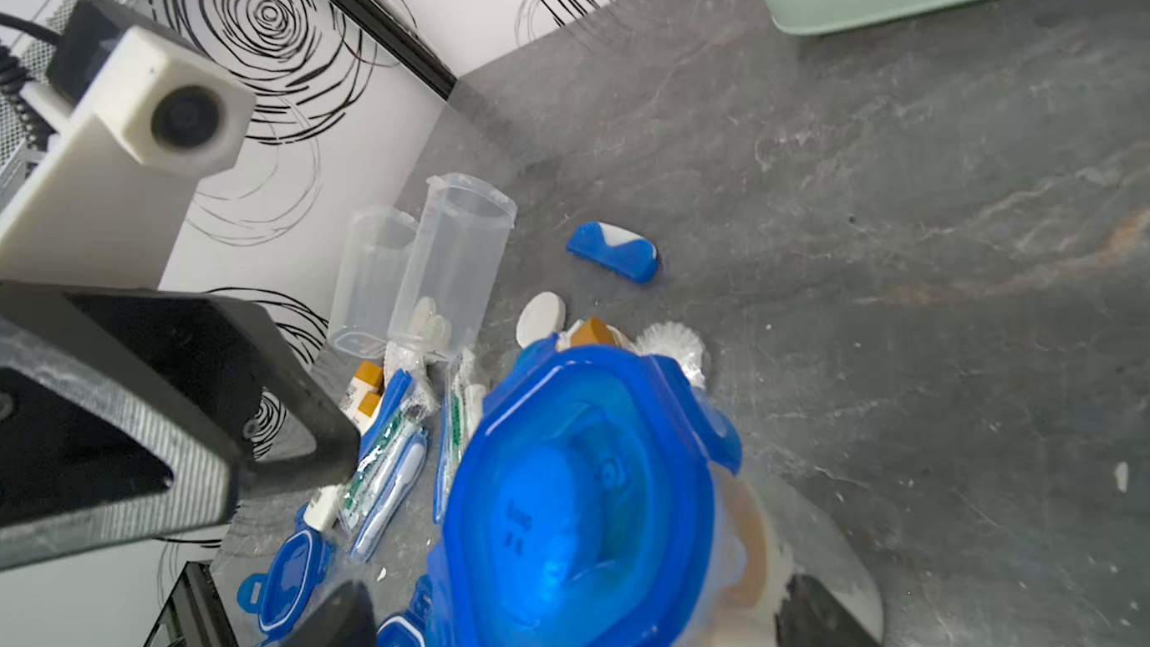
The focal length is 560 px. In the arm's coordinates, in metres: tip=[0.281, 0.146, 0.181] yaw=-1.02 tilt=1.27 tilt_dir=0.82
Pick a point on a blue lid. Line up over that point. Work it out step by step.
Blue lid: at (574, 527)
Where the gripper would land: (689, 642)
Offset right in the image ≈ -0.023 m
Offset up in the image ≈ 0.024 m
Image right, in the arm's axes = (cos(yaw), sin(yaw)) = (cos(-1.02), sin(-1.02)) = (0.523, -0.852)
Image up, in the arm's axes = (-sin(yaw), cos(yaw)) = (0.852, 0.523)
Move = offset right × image right + offset up × image up = -0.023 × (0.523, -0.852) + 0.024 × (0.852, 0.523) = (0.008, 0.032) m
New position = tip + move = (0.281, 0.146) + (0.008, 0.032) = (0.289, 0.178) m
Length of the move = √(0.008² + 0.032²) = 0.033 m
Lined up already (within 0.02 m)? 0.033 ≥ 0.02, so no
